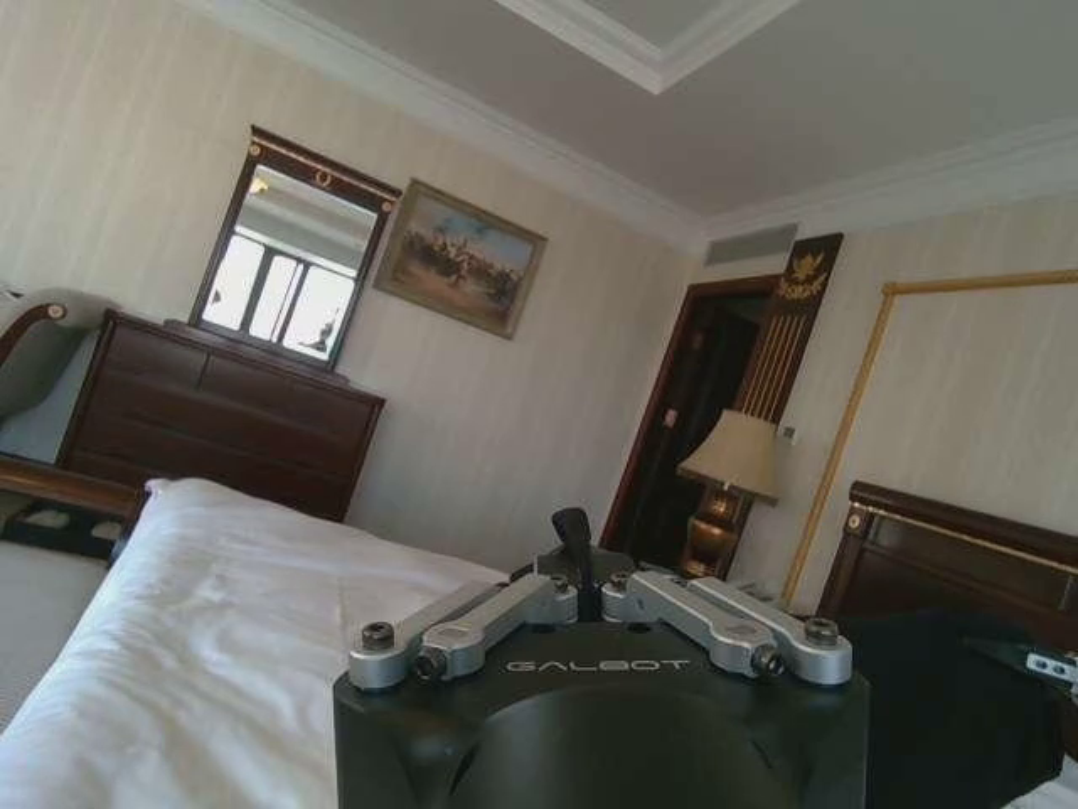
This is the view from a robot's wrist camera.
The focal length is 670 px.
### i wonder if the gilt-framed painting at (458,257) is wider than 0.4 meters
Yes.

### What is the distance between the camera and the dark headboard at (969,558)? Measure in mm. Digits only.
2002

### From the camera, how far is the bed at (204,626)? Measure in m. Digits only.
0.880

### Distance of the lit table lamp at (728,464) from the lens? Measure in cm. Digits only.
264.9

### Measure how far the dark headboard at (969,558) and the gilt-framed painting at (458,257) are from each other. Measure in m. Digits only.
2.652

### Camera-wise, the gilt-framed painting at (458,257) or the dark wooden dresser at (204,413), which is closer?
dark wooden dresser

